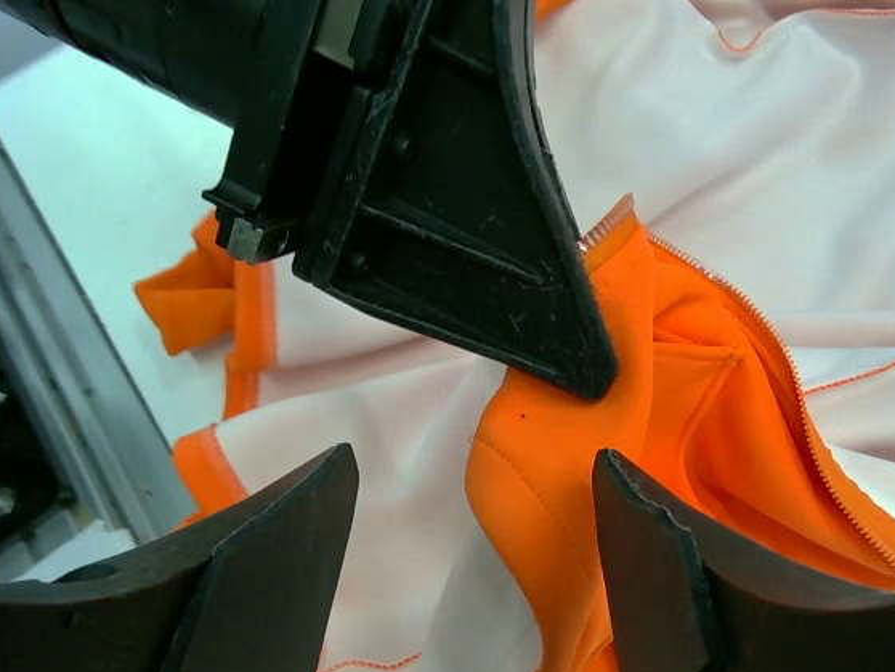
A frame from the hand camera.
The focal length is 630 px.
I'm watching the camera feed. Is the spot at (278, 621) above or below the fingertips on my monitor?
below

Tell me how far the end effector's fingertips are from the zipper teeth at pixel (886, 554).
7.6 inches

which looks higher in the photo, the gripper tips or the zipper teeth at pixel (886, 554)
the gripper tips

